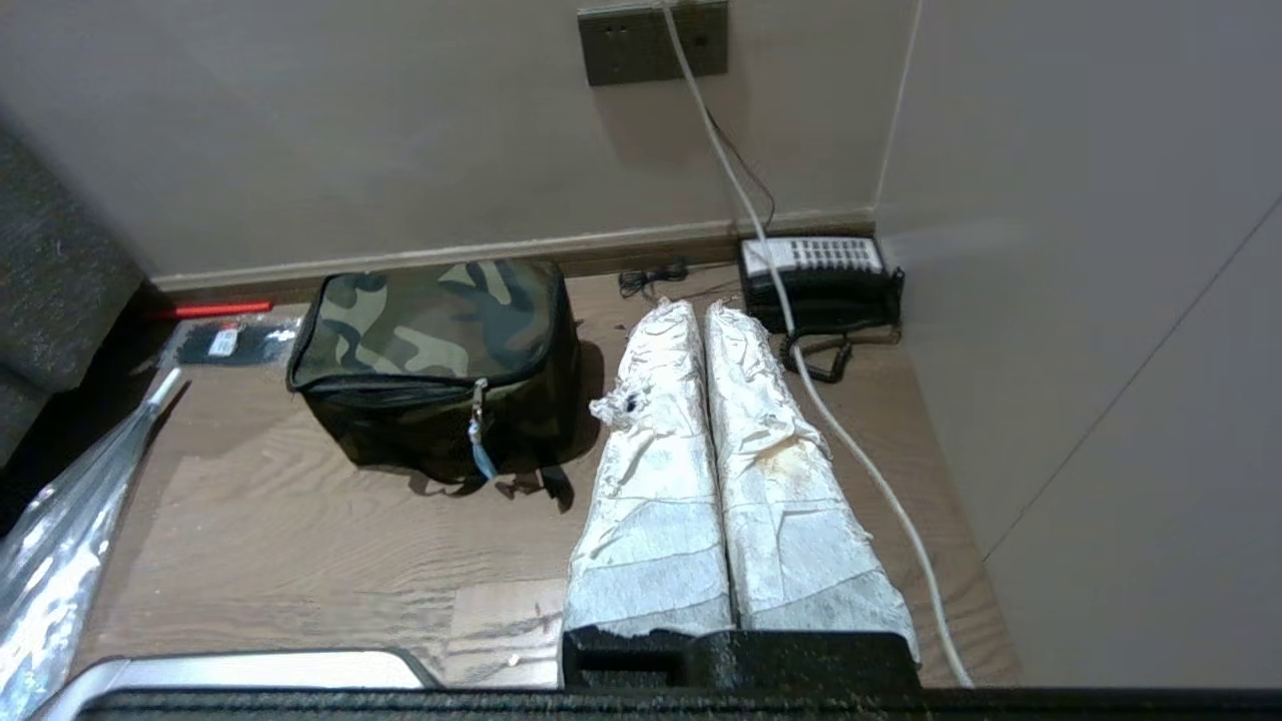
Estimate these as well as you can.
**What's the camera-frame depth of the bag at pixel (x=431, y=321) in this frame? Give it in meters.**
Maybe 0.764 m.

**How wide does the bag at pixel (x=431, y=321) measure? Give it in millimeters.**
Best guess: 335 mm.

